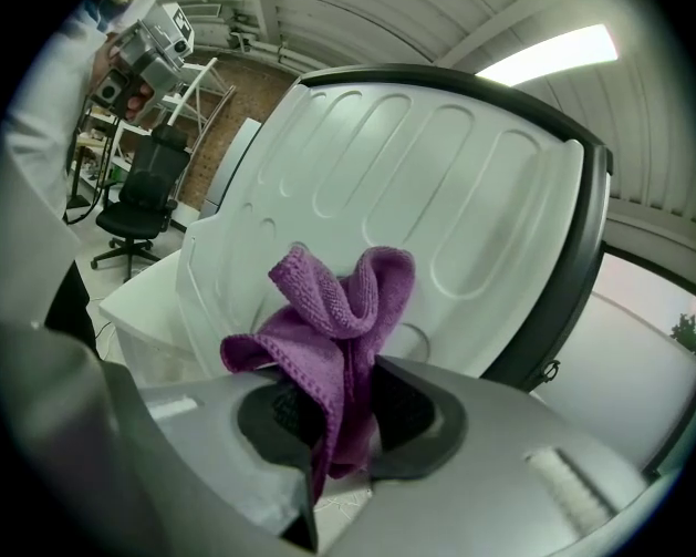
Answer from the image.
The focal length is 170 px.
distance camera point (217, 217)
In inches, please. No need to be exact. Maybe 8 inches.
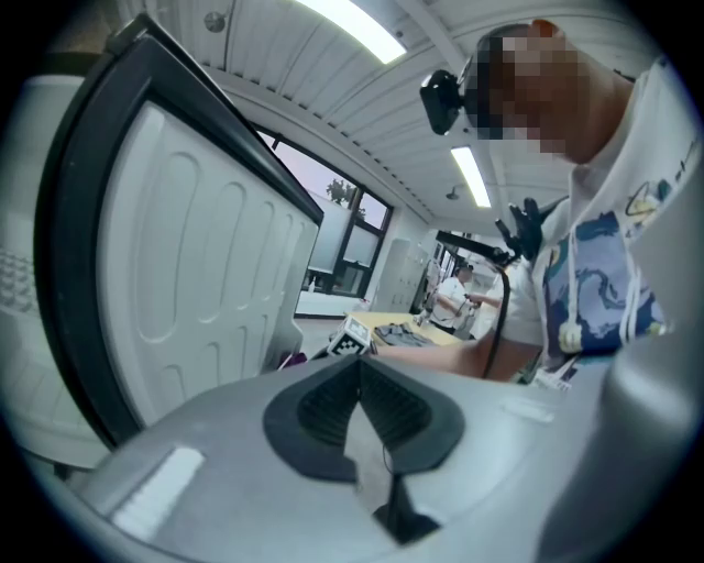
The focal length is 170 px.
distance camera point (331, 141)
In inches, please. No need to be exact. Maybe 71 inches.
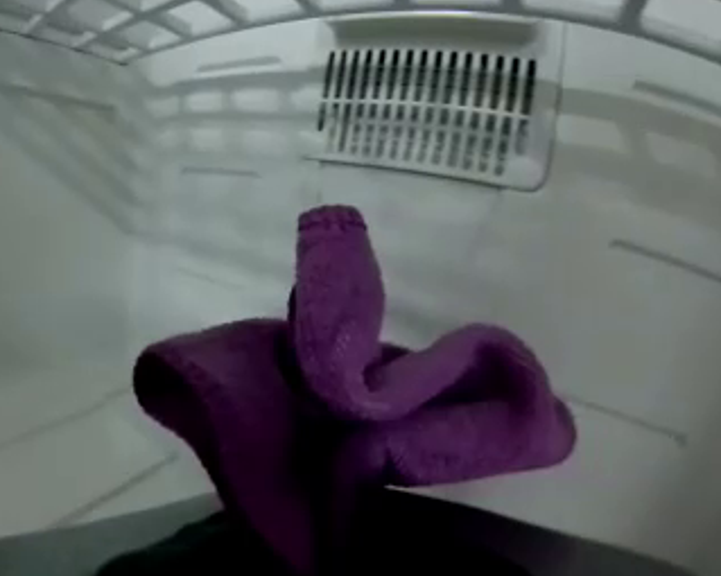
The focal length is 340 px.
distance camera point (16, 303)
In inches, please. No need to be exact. Maybe 5 inches.
